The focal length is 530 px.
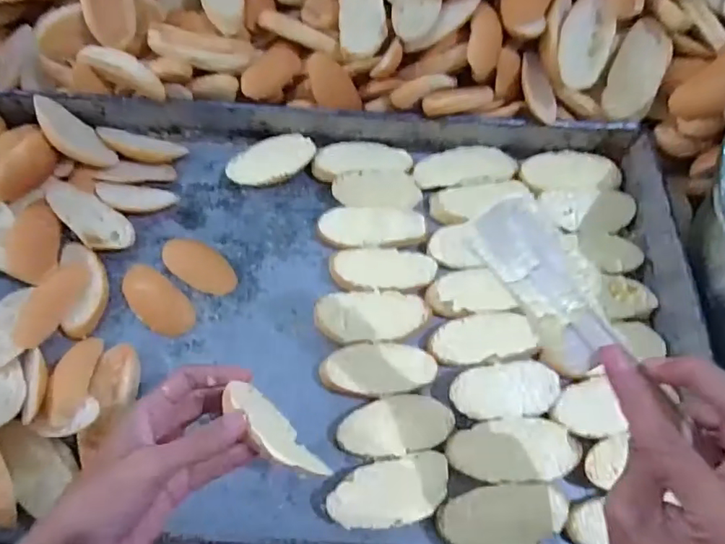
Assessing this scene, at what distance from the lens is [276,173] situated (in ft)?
1.610

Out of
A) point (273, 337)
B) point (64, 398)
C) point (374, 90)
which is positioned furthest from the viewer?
point (374, 90)

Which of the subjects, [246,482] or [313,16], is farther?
[313,16]

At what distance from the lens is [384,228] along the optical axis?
47.8 cm

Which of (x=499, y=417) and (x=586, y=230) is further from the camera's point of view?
(x=586, y=230)

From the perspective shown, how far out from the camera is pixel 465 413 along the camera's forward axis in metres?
0.413

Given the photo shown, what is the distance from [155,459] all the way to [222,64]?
13.58 inches

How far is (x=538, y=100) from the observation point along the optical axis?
489 mm

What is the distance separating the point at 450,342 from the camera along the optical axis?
1.434 ft

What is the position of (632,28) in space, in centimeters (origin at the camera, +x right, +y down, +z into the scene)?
(24.1, -21.8, 49.7)

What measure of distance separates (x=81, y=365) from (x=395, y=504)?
257 mm

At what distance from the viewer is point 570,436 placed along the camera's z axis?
0.413 meters

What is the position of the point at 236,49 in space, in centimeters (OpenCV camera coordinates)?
(-11.5, -20.1, 47.6)

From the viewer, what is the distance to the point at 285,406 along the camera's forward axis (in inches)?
16.59

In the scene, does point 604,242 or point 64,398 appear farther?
point 604,242

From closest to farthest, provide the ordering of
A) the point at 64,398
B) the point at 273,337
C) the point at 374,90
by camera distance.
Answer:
1. the point at 64,398
2. the point at 273,337
3. the point at 374,90

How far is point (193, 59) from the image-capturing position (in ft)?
1.522

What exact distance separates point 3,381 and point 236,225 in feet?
0.733

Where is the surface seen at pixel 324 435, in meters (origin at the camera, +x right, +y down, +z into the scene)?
(-0.030, 0.127, 0.409)

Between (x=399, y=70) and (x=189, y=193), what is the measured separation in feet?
0.746

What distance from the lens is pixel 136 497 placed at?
28.1cm

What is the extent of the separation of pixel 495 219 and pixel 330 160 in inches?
10.25

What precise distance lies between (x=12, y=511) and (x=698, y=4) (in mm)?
672
